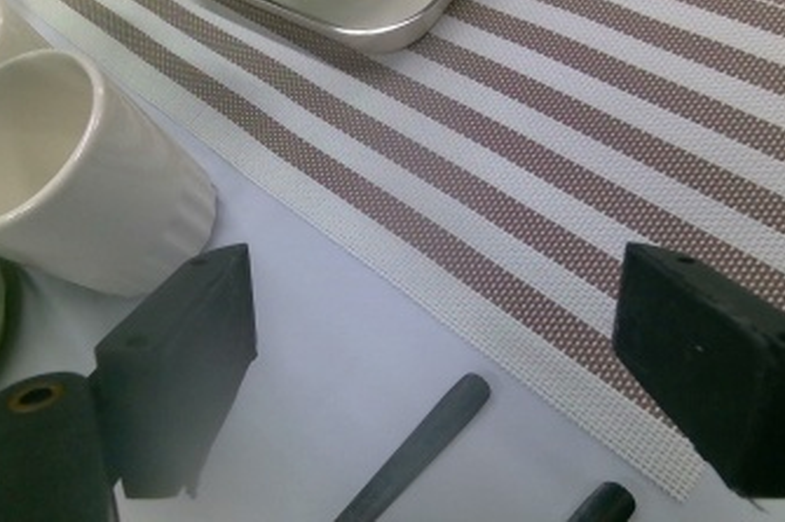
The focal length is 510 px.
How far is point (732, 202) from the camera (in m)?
0.157
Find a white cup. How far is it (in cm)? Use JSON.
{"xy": [57, 183], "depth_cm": 13.1}
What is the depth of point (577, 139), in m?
0.178
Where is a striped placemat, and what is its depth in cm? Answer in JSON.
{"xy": [631, 99], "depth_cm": 17.9}
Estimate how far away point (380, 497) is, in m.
0.147
